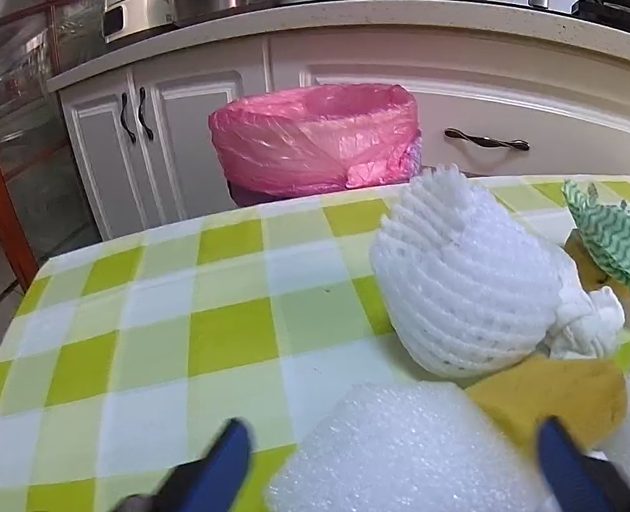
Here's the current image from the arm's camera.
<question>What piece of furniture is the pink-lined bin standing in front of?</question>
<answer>the kitchen cabinets</answer>
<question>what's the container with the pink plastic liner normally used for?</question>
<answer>holding trash</answer>
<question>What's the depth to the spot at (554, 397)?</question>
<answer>123 mm</answer>
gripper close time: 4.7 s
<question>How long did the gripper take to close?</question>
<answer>4.7 s</answer>
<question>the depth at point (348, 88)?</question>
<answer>551 mm</answer>
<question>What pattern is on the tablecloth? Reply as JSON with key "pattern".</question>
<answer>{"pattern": "checkered"}</answer>
